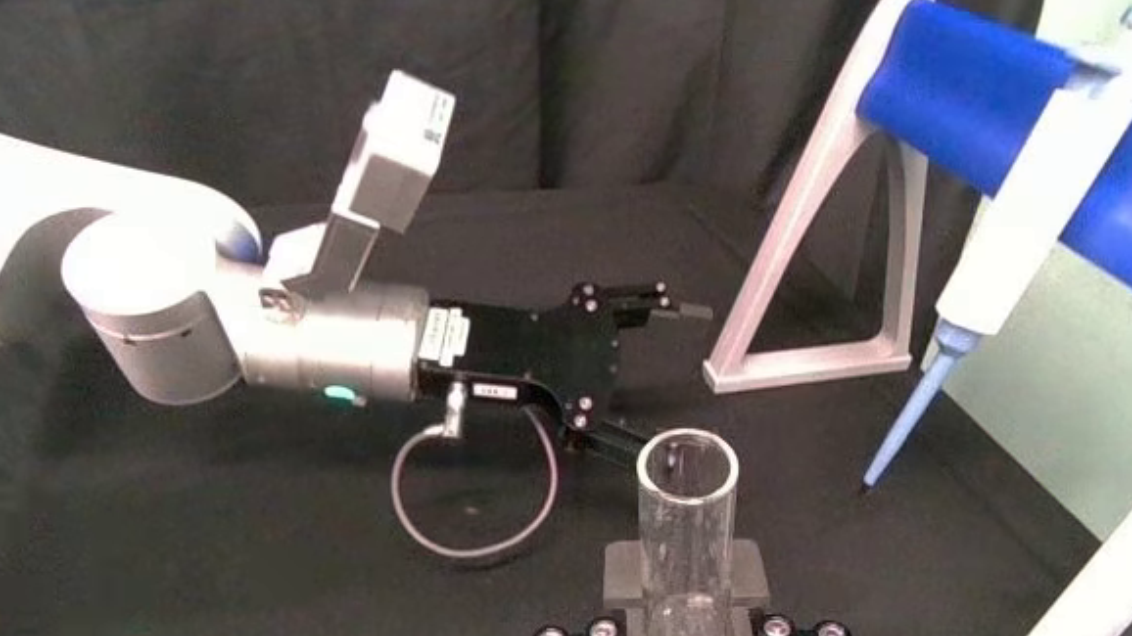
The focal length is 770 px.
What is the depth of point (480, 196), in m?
0.782
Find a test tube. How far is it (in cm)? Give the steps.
Position in the image: (688, 466)
Opposite edges: (643, 575), (729, 575)
Span in pixels = 729 − 643 = 86 px
True span ≈ 1.6 cm
Distance = focal length × true span ÷ span in pixels = 770 × 1.6 ÷ 86 = 14.3 cm
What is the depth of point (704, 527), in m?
0.131
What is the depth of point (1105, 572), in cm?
28.7
